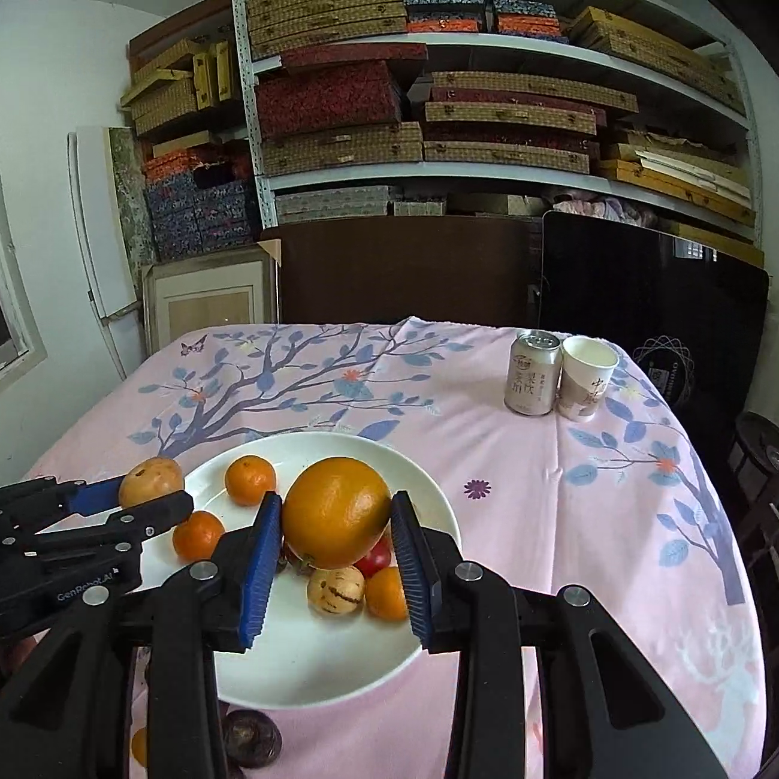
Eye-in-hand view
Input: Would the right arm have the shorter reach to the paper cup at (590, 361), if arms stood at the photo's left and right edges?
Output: yes
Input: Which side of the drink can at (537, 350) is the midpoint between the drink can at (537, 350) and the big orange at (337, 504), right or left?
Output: left
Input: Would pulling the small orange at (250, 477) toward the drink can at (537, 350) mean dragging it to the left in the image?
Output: no
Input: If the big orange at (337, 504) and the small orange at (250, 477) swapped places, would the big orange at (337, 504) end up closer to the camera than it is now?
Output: no
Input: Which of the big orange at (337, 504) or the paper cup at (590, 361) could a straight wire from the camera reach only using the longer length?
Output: the paper cup
